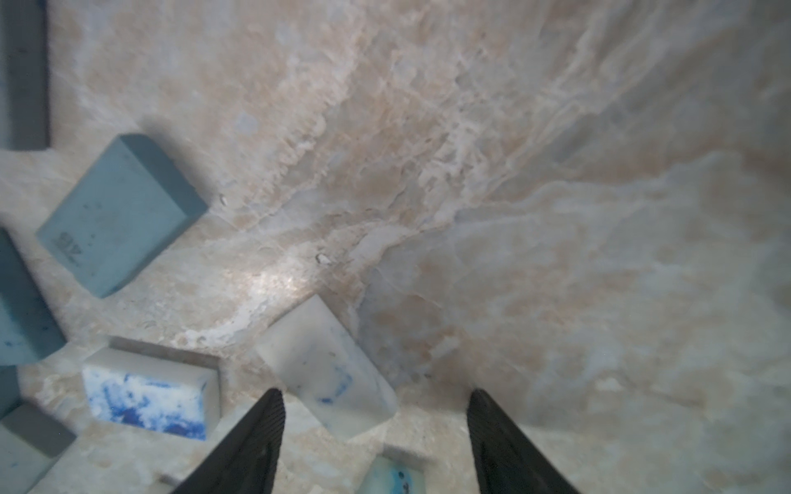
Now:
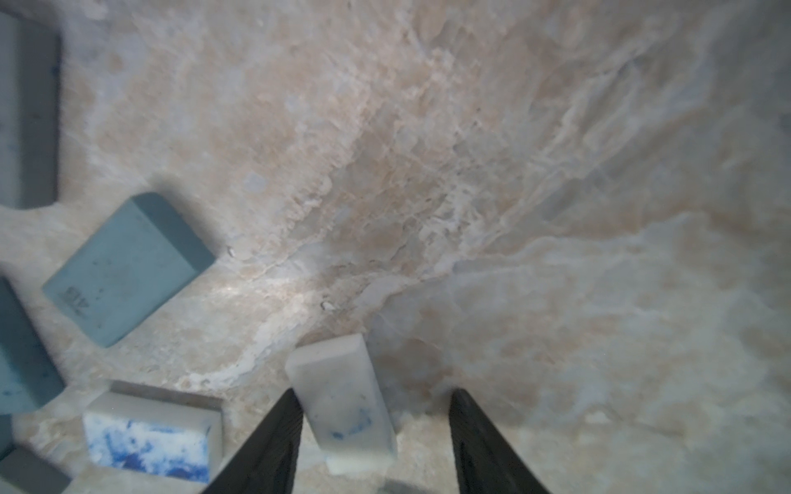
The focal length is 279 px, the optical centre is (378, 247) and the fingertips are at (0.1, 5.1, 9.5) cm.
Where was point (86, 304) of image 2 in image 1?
[78, 251]
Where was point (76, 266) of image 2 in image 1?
[67, 210]
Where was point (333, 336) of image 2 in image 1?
[329, 291]
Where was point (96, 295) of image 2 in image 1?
[88, 241]
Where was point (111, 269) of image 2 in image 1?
[102, 213]
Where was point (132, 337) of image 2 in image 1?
[128, 292]
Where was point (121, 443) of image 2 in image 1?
[119, 397]
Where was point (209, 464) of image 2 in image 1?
[205, 422]
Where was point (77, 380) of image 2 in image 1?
[77, 336]
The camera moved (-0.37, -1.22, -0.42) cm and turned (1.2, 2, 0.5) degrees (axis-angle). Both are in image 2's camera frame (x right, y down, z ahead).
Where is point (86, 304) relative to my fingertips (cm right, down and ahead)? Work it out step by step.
In image 1: (78, 251)
Lens distortion: small
With the camera's turn undone = (78, 251) rotated by (-1.2, -2, -0.5) degrees = (56, 260)
Disparity in y = 260 - 304 = -44 px
Pixels from centre = 260 - 247 = 13 px
Depth = (focal length * move down - pixels from centre * move ahead) / disparity = (279 * (-1.22) - 13 * (-0.42)) / (-44) = (-340.38 - (-5.46)) / (-44) = -334.92 / (-44) = 7.6 cm
Right of the camera = (x - centre x) * depth / focal length = (86 - 378) * 7.6 / 279 = -8.0 cm
Down from the camera = (y - centre y) * depth / focal length = (304 - 247) * 7.6 / 279 = 1.6 cm
From the fingertips = (right, down, depth) - fingertips = (-8.0, 1.6, 7.6) - (0.1, 5.1, 9.5) = (-8.1, -3.5, -1.9) cm
Would closing now pinch that exact spot? no
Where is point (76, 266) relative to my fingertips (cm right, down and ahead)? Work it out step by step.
In image 1: (67, 210)
Lens distortion: small
With the camera's turn undone = (67, 210) rotated by (-1.2, -2, -0.5) degrees = (45, 217)
Disparity in y = 217 - 266 = -49 px
Pixels from centre = 217 - 247 = -30 px
Depth = (focal length * move down - pixels from centre * move ahead) / disparity = (279 * (-1.22) - (-30) * (-0.42)) / (-49) = (-340.38 - 12.6) / (-49) = -352.98 / (-49) = 7.2 cm
Right of the camera = (x - centre x) * depth / focal length = (76 - 378) * 7.2 / 279 = -7.8 cm
Down from the camera = (y - centre y) * depth / focal length = (266 - 247) * 7.2 / 279 = 0.5 cm
From the fingertips = (right, down, depth) - fingertips = (-7.8, 0.5, 7.2) - (0.1, 5.1, 9.5) = (-7.9, -4.6, -2.3) cm
Would closing now pinch that exact spot? no
